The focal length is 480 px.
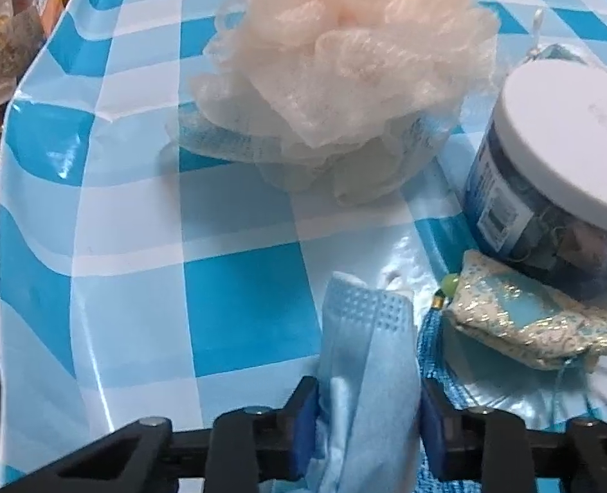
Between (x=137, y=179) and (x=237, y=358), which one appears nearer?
(x=237, y=358)

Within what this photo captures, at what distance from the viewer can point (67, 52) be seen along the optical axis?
29.5 centimetres

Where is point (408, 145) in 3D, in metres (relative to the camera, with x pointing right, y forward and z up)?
(0.047, 0.214, 0.047)

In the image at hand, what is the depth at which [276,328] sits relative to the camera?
0.647 ft

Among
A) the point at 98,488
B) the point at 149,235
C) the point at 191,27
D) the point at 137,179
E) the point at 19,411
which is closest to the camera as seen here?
the point at 98,488

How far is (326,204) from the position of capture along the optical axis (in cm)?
23.2

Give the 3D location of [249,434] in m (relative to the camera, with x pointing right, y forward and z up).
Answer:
(-0.011, 0.088, -0.036)

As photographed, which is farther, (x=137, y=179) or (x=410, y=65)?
(x=137, y=179)

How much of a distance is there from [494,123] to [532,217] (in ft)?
0.137

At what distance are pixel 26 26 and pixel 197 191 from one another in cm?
18.0

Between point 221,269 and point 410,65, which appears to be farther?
point 221,269

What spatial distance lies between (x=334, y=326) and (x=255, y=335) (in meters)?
0.073

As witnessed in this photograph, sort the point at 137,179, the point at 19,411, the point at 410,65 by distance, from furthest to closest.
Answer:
1. the point at 137,179
2. the point at 410,65
3. the point at 19,411

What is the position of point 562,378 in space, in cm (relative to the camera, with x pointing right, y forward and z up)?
(11.0, 17.9, -5.6)

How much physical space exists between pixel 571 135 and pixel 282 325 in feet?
0.461

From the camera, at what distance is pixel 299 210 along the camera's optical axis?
0.757 feet

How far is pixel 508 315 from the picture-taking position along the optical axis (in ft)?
0.548

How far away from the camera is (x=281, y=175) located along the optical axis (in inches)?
9.16

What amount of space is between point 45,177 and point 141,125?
0.067 metres

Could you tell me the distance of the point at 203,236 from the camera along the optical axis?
22.4 centimetres

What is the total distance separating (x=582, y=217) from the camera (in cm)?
15.6

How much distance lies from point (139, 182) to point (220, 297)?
0.084 metres

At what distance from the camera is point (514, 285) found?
17.8 centimetres
